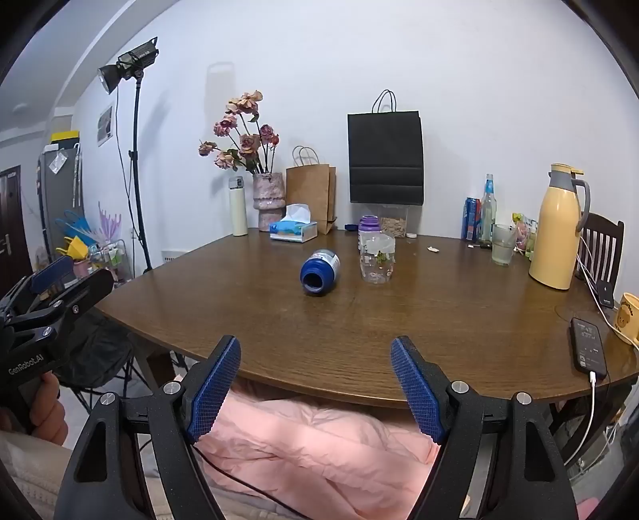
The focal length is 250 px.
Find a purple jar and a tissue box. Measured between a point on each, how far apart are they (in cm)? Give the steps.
Purple jar: pixel (369, 223), depth ≈ 63.7 cm
Tissue box: pixel (284, 230), depth ≈ 79.9 cm
Offset in the image plane ≈ 24.5 cm
Depth offset = 79.9 − 63.7 = 16.2 cm
Straight-line distance = √(offset in the image plane² + depth offset²) = √(24.5² + 16.2²) = 29.4 cm
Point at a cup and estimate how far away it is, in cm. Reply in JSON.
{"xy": [504, 235], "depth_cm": 53.5}
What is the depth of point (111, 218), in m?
1.51
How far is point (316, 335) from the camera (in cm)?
33.0
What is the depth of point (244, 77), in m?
0.85
